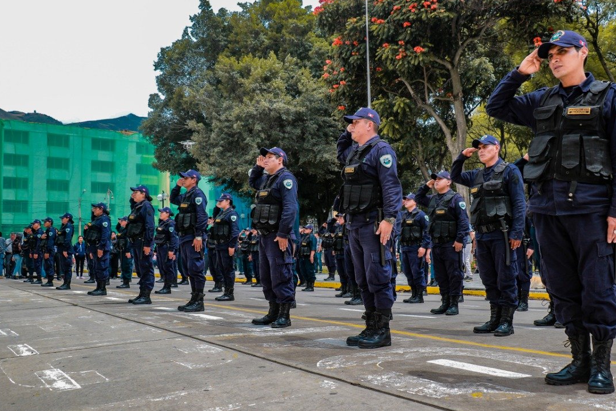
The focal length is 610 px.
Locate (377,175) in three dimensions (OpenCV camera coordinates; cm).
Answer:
(65, -28, 577)

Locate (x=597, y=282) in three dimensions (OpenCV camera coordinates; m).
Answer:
(1.81, 0.48, 3.78)

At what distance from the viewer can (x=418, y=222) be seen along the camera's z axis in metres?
11.6

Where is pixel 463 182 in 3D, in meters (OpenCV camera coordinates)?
(1.86, -0.28, 7.27)

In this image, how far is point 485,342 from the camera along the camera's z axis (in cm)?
591

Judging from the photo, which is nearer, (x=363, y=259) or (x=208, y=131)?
(x=363, y=259)

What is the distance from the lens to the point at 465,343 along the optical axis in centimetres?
582

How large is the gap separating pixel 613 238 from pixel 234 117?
75.2 feet

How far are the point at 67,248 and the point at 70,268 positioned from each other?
2.78 ft

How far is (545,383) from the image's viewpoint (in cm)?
393

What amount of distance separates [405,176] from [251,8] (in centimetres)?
1178

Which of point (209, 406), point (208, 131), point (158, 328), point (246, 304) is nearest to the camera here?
point (209, 406)

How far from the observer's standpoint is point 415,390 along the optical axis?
376 centimetres

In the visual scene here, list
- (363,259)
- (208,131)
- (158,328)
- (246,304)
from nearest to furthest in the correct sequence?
1. (363,259)
2. (158,328)
3. (246,304)
4. (208,131)

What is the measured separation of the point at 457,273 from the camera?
898 cm

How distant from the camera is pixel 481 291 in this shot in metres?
14.1

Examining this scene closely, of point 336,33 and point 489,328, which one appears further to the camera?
point 336,33

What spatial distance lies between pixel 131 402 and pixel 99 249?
9.65 meters

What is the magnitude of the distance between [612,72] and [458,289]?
64.2 feet

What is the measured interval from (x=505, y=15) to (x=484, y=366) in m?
16.4

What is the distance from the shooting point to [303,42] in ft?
98.5

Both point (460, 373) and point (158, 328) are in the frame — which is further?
point (158, 328)

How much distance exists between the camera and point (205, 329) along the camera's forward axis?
22.9 ft
